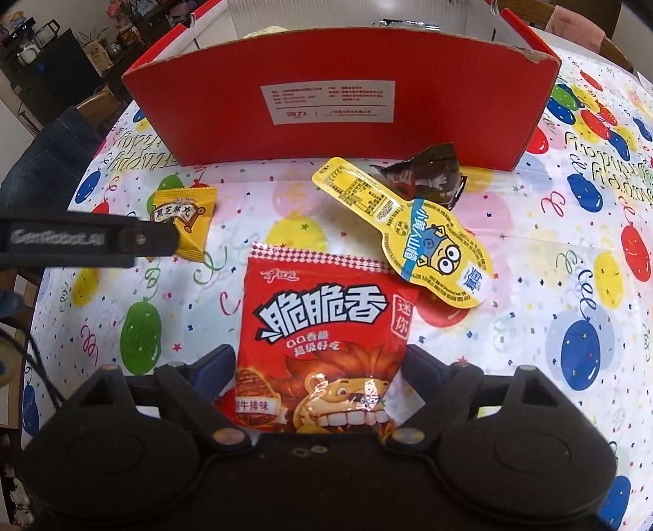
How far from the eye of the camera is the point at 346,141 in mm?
197

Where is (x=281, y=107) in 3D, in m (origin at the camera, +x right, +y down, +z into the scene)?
(-0.025, -0.109, 0.172)

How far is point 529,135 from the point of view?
154mm

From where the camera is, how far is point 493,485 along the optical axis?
38mm

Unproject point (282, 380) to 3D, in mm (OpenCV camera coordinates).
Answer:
(-17, 45, 129)

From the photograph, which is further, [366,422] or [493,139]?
[493,139]

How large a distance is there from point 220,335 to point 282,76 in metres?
0.160

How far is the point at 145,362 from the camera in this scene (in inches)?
6.98

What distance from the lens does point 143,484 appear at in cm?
3.7

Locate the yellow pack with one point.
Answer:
(183,220)

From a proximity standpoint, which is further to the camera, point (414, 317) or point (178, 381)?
point (414, 317)

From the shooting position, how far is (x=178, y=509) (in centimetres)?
3.5

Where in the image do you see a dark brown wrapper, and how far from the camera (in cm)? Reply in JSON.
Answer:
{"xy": [429, 176], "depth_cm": 15.9}

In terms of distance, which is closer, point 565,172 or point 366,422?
point 366,422

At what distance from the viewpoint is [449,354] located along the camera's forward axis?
0.509 ft

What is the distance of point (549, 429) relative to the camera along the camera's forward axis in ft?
0.157

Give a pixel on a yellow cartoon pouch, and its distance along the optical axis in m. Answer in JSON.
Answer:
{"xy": [407, 229], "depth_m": 0.164}

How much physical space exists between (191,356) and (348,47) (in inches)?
7.90

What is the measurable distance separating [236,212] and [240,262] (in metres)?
0.042

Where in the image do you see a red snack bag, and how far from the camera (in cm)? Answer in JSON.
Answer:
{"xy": [321, 347], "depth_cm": 13.3}

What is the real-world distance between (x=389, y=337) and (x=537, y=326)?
103 mm
